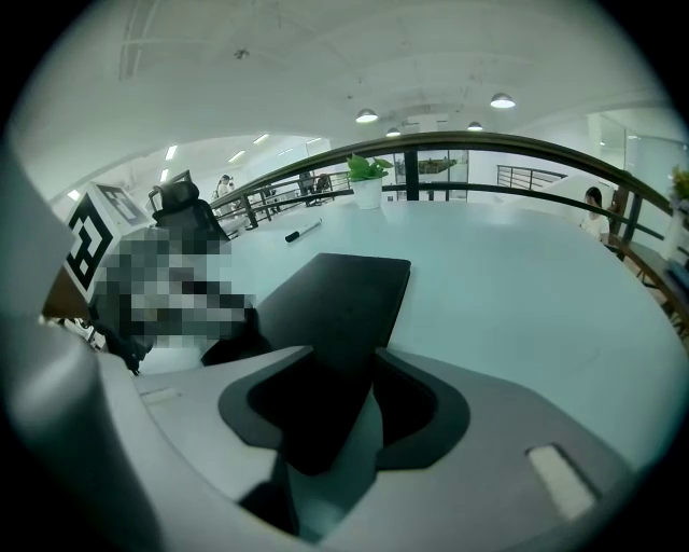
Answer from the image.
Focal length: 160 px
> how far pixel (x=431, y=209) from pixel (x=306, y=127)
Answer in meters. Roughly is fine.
4.9
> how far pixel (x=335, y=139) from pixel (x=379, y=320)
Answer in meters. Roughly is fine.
6.4
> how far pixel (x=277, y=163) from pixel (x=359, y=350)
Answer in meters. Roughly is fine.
7.3
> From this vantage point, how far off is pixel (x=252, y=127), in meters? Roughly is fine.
2.5
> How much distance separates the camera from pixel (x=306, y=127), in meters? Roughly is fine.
3.5
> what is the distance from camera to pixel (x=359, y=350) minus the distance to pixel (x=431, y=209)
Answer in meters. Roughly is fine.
-0.3
